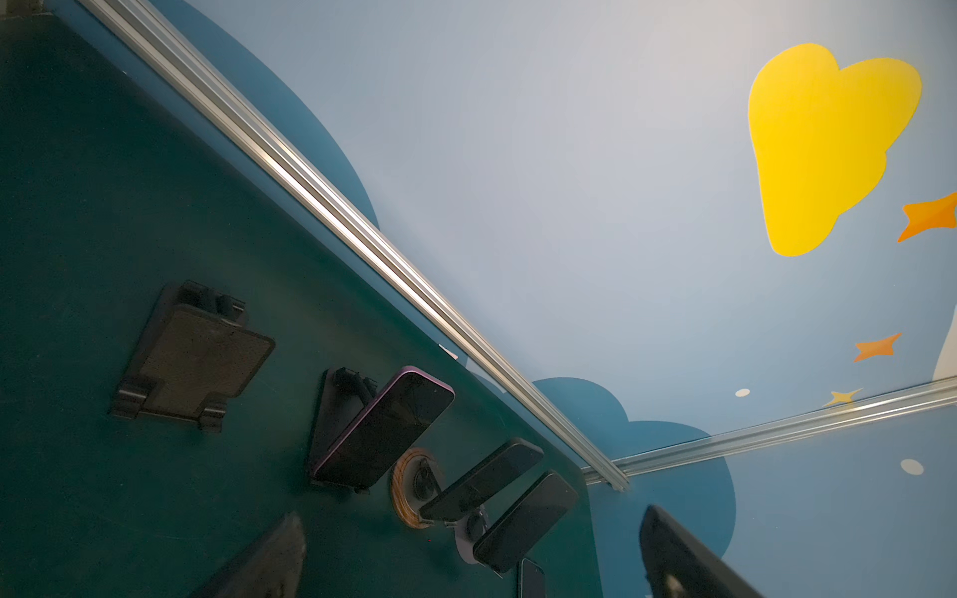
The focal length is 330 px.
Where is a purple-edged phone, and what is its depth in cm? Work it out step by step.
Location: (413, 399)
Endpoints: (332, 483), (433, 377)
Apparent size = √((433 - 332)² + (483 - 377)²) = 146 px
Real size ≈ 14.6 cm
Distance from the camera = focal length × real size / apparent size = 330 × 14.6 / 146 = 33.0 cm
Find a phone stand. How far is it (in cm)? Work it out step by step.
Location: (197, 360)
Endpoints: (138, 340), (244, 388)
Apparent size = √((244 - 138)² + (388 - 340)²) = 116 px
Real size ≈ 9.3 cm
Distance from the camera = focal length × real size / apparent size = 330 × 9.3 / 116 = 26.5 cm
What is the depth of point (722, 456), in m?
0.780
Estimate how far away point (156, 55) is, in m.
0.299
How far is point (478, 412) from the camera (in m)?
0.620
